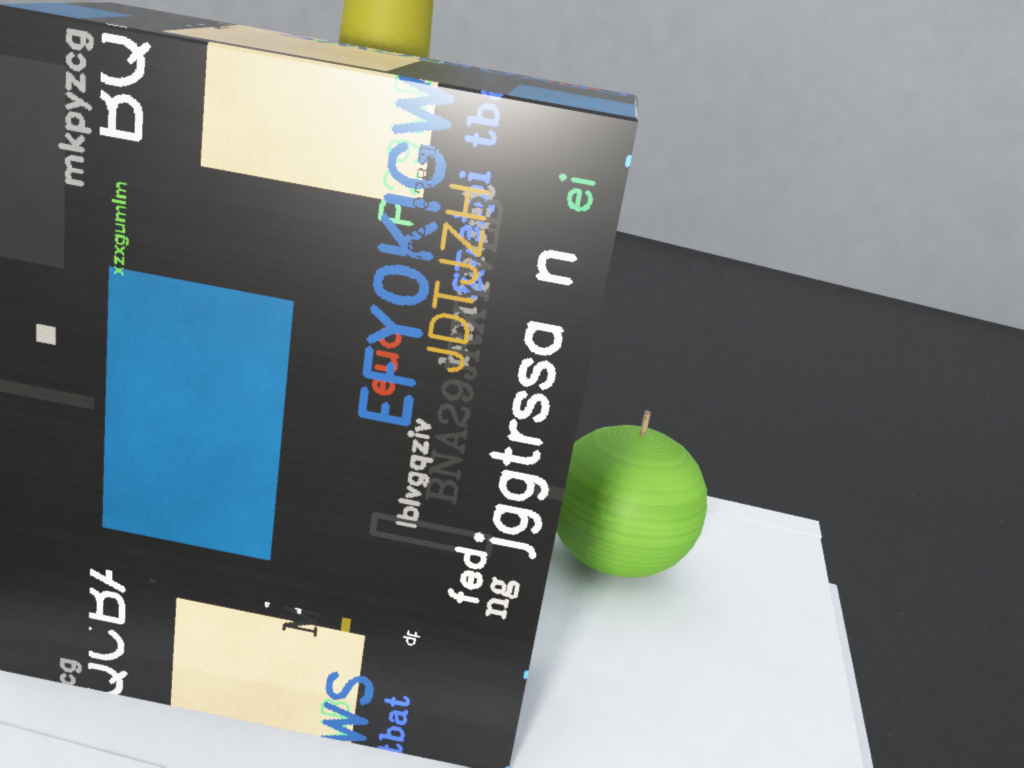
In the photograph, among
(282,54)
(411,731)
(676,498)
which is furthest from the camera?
(676,498)

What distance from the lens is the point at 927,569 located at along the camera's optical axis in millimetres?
1794

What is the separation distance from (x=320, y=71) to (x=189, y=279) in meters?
0.064

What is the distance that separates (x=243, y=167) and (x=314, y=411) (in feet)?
0.214

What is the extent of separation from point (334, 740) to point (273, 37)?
0.204 m

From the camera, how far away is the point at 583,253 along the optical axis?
25.9 cm

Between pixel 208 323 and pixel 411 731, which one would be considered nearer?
pixel 208 323

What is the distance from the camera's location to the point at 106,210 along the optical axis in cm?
26.8

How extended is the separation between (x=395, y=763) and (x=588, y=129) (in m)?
0.191

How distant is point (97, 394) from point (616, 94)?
0.164m

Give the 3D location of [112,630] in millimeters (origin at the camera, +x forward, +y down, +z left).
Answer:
(313, 73, 118)

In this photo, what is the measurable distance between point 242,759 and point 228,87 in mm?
186

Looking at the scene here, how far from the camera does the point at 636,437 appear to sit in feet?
1.379

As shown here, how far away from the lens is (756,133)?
3.657 m

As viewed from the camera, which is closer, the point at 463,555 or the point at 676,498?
the point at 463,555

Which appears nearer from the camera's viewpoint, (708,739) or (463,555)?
(463,555)

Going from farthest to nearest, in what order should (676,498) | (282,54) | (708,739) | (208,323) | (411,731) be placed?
(676,498)
(708,739)
(411,731)
(208,323)
(282,54)

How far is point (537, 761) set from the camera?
1.063ft

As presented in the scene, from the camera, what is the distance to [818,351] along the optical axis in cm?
289.5

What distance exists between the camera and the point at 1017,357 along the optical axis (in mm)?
3174

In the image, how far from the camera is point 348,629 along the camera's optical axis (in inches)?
11.96

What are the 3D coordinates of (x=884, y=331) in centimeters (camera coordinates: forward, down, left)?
(320.6, -15.9, -112.5)

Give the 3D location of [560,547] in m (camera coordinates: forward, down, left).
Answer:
(0.449, 0.069, -0.021)
